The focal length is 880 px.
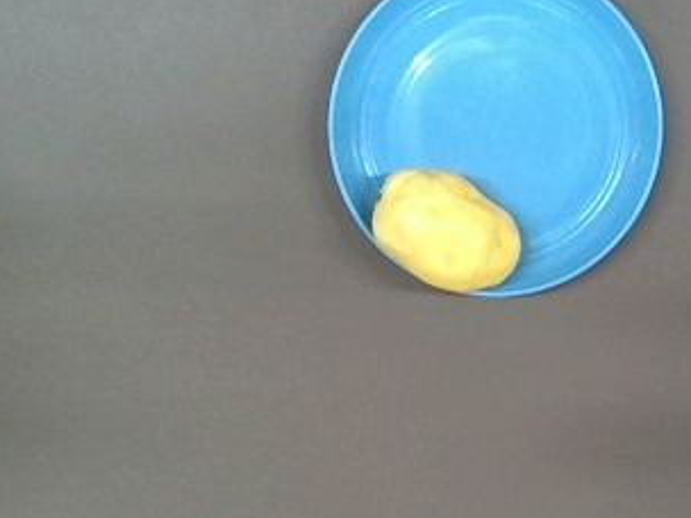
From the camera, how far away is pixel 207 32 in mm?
567

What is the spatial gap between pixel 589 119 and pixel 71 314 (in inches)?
14.12

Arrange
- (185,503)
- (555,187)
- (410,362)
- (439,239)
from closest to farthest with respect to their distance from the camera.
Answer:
1. (439,239)
2. (555,187)
3. (410,362)
4. (185,503)

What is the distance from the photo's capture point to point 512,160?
0.55m

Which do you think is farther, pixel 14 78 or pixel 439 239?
pixel 14 78

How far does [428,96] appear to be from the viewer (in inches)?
21.61

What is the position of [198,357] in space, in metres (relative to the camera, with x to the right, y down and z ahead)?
(-0.095, 0.066, 0.603)

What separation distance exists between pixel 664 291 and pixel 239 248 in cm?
27.7

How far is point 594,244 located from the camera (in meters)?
0.53

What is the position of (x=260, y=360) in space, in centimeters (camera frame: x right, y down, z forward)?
(-5.5, 6.8, 59.8)

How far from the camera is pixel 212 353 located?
602 mm

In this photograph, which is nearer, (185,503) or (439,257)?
(439,257)

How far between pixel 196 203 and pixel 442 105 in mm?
168

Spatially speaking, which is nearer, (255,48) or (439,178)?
(439,178)

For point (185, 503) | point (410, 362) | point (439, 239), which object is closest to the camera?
point (439, 239)

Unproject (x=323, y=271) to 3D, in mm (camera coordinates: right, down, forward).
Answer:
(-12, 9, 581)

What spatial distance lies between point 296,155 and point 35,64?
0.17 m

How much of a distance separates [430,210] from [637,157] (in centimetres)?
13.3

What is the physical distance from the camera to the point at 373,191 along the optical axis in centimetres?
55.7

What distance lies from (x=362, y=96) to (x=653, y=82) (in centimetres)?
17.5

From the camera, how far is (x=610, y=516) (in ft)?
1.90

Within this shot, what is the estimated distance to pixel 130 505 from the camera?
63.0 cm

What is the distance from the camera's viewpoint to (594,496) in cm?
57.9
